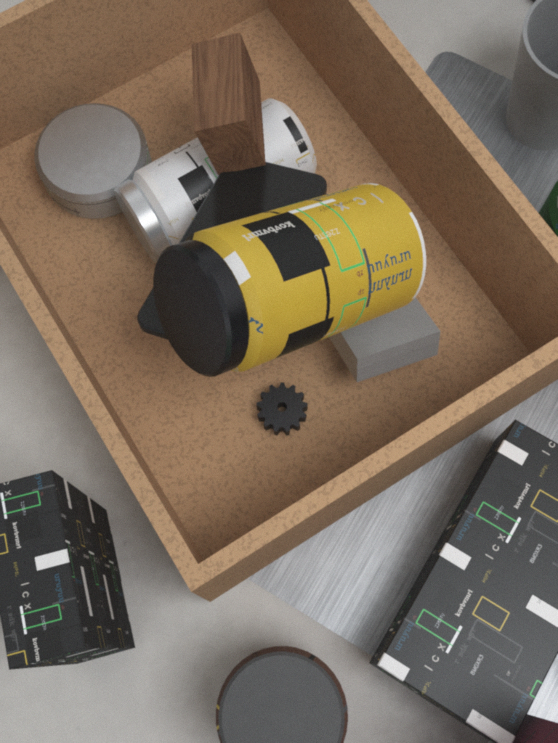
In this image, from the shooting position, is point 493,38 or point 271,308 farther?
point 493,38

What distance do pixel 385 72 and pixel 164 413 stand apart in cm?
28.5

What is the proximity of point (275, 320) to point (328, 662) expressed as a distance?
0.838ft

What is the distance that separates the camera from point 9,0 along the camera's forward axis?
29.45 inches

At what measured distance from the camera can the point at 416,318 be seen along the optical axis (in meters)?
0.60

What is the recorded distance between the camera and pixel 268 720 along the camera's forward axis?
483 millimetres

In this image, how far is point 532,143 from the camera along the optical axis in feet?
2.26

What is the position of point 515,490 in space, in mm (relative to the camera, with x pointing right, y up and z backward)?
(150, -76, -556)

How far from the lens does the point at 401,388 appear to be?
0.64m

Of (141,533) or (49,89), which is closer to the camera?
(141,533)

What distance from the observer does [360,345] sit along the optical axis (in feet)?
1.93

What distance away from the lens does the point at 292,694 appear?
0.49 metres

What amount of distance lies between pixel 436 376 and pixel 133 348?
0.22m

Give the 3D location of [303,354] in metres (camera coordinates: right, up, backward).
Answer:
(0.018, 0.013, -0.646)

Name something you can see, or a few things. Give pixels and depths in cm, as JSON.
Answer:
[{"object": "block", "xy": [227, 104], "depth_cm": 56.4}, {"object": "box", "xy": [58, 575], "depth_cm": 45.7}]

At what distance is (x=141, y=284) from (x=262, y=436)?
0.15m

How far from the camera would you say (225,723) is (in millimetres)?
483

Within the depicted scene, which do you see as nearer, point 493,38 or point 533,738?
point 533,738
